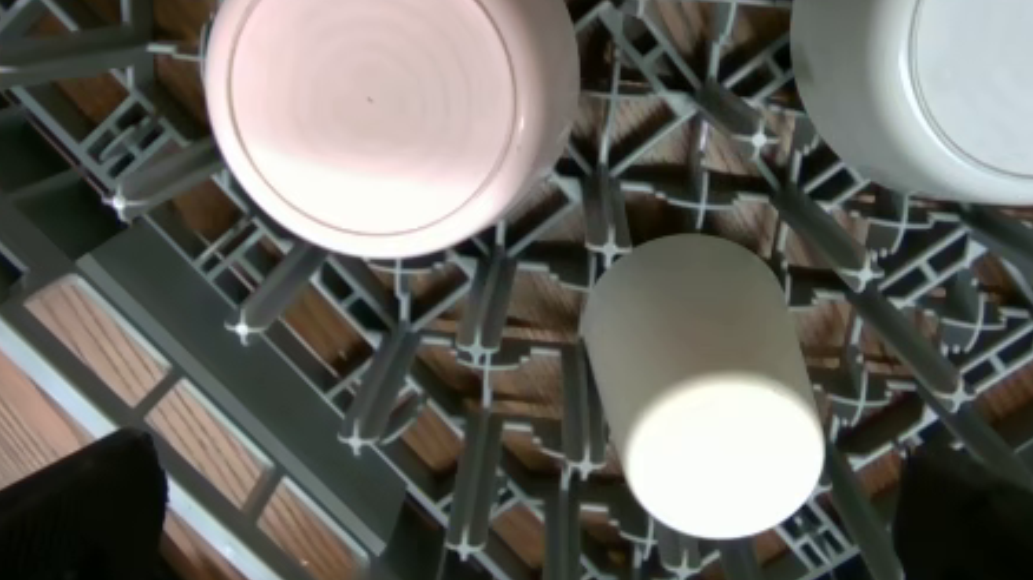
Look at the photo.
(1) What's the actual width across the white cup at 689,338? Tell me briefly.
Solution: The white cup at 689,338 is approximately 60 mm in width.
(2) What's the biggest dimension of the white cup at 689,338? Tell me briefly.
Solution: The true length of the white cup at 689,338, not its pixel size, is 100 mm.
